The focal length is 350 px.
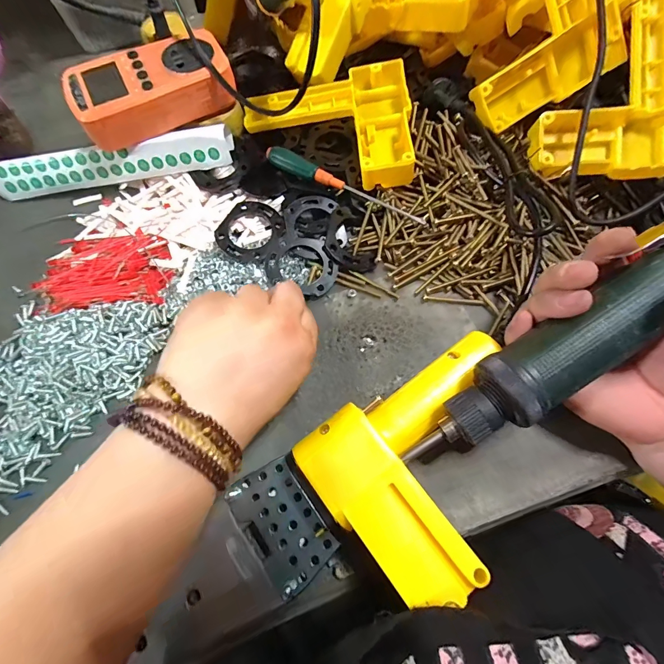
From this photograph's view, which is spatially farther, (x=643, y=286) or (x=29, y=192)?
(x=29, y=192)

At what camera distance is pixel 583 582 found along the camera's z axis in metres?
0.173

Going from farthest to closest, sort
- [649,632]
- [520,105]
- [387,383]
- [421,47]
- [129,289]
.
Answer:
[421,47]
[520,105]
[129,289]
[387,383]
[649,632]

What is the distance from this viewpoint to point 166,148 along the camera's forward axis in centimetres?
30.5

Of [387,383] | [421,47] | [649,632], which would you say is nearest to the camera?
[649,632]

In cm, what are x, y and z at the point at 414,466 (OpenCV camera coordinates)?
(5.7, 9.2, 24.3)

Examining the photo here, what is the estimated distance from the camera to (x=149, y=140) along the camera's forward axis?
30.0 cm

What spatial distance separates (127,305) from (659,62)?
1.517 ft

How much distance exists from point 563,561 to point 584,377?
0.321ft

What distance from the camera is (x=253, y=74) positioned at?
1.232 ft

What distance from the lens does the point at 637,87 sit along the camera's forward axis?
28.6 cm

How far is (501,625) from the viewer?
0.558 ft

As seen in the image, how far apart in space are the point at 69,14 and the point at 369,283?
46.4 cm

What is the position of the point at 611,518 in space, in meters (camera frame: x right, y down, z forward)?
(0.162, 0.108, 0.205)

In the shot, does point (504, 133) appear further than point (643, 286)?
Yes

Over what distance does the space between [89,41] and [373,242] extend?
43.2 centimetres

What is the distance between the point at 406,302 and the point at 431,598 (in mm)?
191

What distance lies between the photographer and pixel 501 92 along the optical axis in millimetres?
317

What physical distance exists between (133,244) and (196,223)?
55 mm

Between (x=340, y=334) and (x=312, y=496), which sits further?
(x=340, y=334)

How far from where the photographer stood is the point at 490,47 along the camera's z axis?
39.1 centimetres

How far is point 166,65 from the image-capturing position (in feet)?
0.952

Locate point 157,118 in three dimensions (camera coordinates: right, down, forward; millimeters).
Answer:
(-146, -178, 294)
